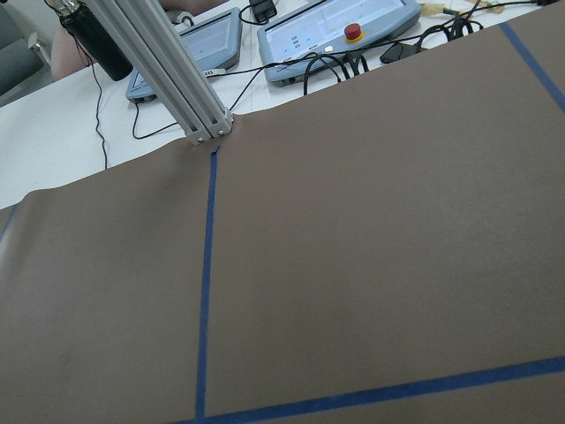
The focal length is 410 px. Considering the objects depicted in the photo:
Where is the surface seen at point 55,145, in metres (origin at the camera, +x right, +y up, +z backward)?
(-0.583, 0.167, -1.040)

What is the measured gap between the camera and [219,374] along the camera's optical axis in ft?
1.241

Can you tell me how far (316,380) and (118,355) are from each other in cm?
22.5

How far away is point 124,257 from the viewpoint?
52.3 centimetres

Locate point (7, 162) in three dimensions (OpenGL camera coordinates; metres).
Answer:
(-0.739, 0.130, -1.089)

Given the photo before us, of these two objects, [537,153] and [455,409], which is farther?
[537,153]

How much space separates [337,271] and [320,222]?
6.5cm

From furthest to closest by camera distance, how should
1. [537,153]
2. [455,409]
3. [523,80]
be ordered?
[523,80]
[537,153]
[455,409]

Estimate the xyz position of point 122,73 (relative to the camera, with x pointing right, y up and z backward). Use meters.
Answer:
(-0.440, 0.374, -1.114)

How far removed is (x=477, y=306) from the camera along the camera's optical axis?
0.326 metres

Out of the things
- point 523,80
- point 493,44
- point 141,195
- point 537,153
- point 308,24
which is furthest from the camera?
point 308,24

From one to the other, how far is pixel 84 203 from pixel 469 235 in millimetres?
545

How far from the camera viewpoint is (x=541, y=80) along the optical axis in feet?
1.412

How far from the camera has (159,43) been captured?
1.557 ft

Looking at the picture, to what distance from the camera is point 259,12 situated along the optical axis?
0.978 m

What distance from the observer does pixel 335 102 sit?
54.0cm

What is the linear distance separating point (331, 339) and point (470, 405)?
0.116m

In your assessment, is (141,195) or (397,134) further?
(141,195)

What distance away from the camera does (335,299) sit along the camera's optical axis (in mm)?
377

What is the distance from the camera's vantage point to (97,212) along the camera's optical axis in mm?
605

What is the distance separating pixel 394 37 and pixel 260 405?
2.136ft

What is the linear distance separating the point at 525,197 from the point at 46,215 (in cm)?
66.4

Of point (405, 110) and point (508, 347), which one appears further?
point (405, 110)
